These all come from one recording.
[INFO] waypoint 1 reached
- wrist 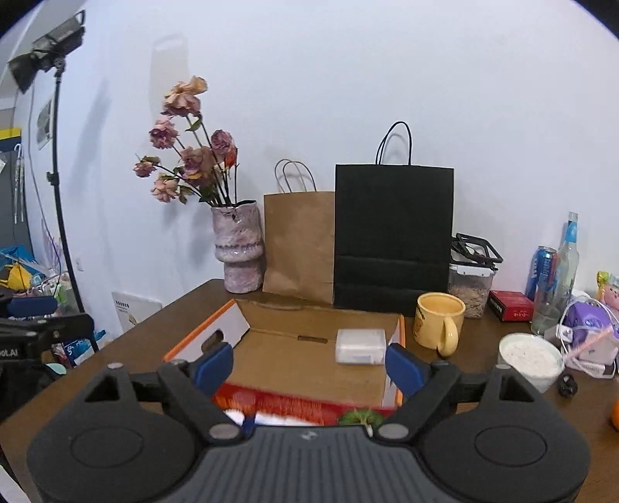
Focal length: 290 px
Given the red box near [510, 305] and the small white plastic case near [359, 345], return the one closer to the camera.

small white plastic case

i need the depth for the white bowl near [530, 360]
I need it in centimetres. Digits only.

34.3

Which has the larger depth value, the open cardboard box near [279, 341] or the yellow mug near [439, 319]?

open cardboard box

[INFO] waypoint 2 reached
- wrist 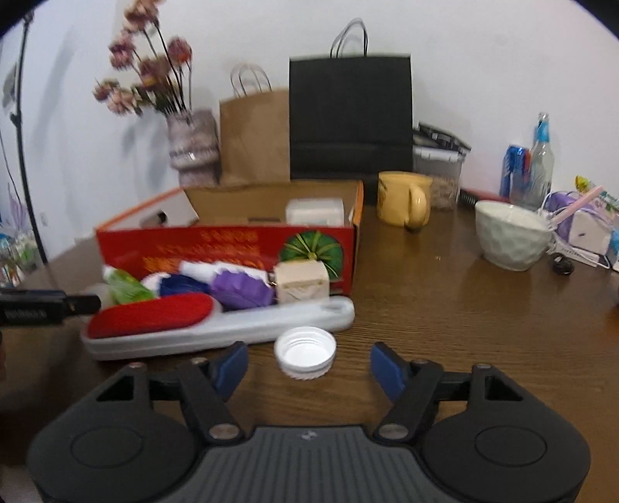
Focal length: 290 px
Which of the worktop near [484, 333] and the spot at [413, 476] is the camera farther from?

worktop near [484, 333]

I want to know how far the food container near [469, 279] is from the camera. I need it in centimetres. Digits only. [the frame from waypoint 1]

55.4

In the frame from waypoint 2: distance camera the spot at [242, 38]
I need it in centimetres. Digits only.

53.9

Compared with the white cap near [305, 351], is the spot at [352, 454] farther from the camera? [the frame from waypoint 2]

no

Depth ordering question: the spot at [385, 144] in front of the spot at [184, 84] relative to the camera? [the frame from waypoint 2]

yes

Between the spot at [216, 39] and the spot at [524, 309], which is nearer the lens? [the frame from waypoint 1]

spot at [524, 309]

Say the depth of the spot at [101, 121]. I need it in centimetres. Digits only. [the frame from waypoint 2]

74.1

